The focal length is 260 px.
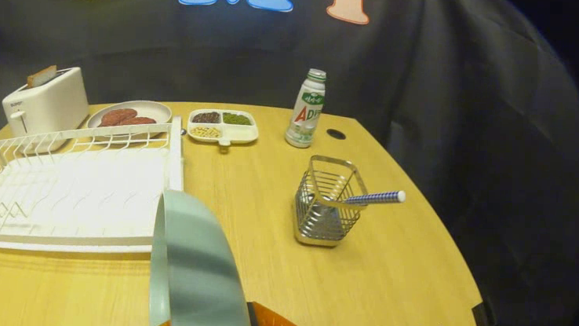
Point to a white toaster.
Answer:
(47, 102)

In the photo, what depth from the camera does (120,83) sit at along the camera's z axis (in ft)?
2.201

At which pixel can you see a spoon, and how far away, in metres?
(376, 198), 0.248 metres

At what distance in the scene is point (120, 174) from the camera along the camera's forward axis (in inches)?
14.25

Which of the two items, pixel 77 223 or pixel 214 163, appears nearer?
pixel 77 223

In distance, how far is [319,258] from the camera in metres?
0.313

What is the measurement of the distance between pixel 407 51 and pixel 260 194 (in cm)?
96.4

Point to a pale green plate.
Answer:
(198, 306)

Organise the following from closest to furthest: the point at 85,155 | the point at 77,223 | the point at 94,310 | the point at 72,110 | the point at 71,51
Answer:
the point at 94,310 < the point at 77,223 < the point at 85,155 < the point at 72,110 < the point at 71,51

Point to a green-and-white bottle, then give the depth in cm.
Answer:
[305,110], 52.8 cm

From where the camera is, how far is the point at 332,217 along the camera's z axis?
0.320 m

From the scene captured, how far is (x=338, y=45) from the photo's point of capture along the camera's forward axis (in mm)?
841

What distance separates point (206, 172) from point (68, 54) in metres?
0.703

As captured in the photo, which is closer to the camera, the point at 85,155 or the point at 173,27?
the point at 85,155

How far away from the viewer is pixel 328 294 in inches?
10.36

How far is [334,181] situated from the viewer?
0.366 meters

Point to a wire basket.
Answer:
(324,201)

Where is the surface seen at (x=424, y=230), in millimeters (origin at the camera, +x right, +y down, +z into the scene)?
(260, 126, 418)

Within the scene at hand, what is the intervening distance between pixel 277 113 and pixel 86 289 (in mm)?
699

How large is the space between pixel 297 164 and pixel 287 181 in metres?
0.073

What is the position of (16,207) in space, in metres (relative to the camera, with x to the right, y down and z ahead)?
(-0.433, 0.057, 0.232)

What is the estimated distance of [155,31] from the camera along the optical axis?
2.043ft

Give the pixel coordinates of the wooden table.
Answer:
(35, 306)
